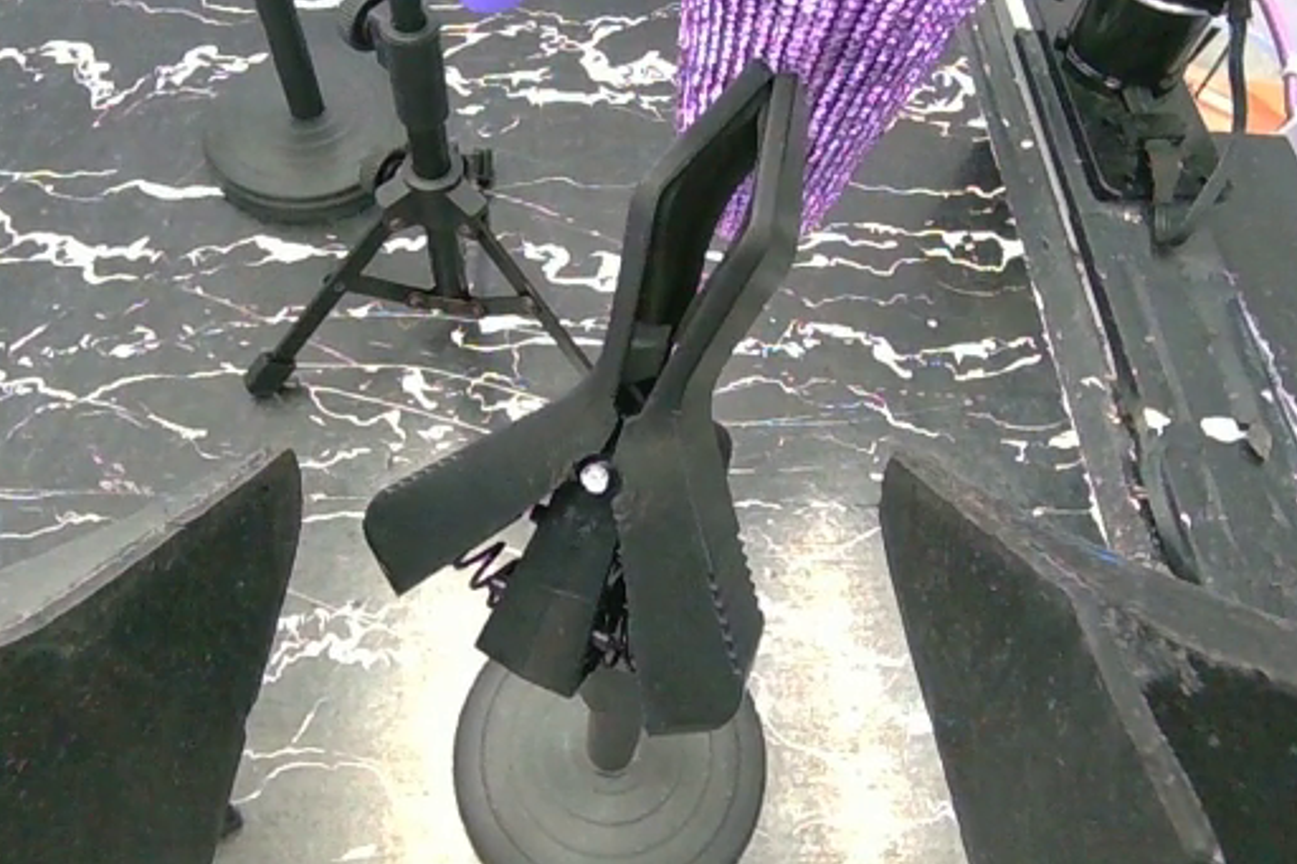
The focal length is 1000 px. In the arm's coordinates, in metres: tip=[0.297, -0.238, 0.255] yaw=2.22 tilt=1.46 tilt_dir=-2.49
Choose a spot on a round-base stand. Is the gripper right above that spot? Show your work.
Round-base stand: pixel (609, 789)
Spot straight below the gripper: (583, 779)
Error right in the picture ≈ 0.009 m
Error up in the picture ≈ -0.003 m
Picture right, in the arm's axes = (cos(yaw), sin(yaw)) = (cos(2.22), sin(2.22)) = (-0.605, 0.797)
Picture up, in the arm's axes = (-sin(yaw), cos(yaw)) = (-0.797, -0.605)
Move = error right * picture right + error up * picture up = 0.009 * (-0.605, 0.797) + (-0.003) * (-0.797, -0.605) = (-0.003, 0.009) m
New position = tip + move = (0.297, -0.238) + (-0.003, 0.009) = (0.294, -0.229) m
Distance to move = sqrt((-0.003)^2 + 0.009^2) = 0.009 m
Lined up (within 0.02 m)? 0.009 < 0.02, so yes
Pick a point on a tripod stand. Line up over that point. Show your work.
Tripod stand: pixel (429, 120)
Spot straight below the gripper: (583, 779)
Error right in the picture ≈ -0.056 m
Error up in the picture ≈ 0.187 m
Picture right, in the arm's axes = (cos(yaw), sin(yaw)) = (cos(2.22), sin(2.22)) = (-0.605, 0.797)
Picture up, in the arm's axes = (-sin(yaw), cos(yaw)) = (-0.797, -0.605)
Move = error right * picture right + error up * picture up = -0.056 * (-0.605, 0.797) + 0.187 * (-0.797, -0.605) = (-0.115, -0.158) m
New position = tip + move = (0.297, -0.238) + (-0.115, -0.158) = (0.182, -0.396) m
Distance to move = sqrt((-0.115)^2 + (-0.158)^2) = 0.195 m
Lined up already (within 0.02 m)? 0.195 >= 0.02, so no
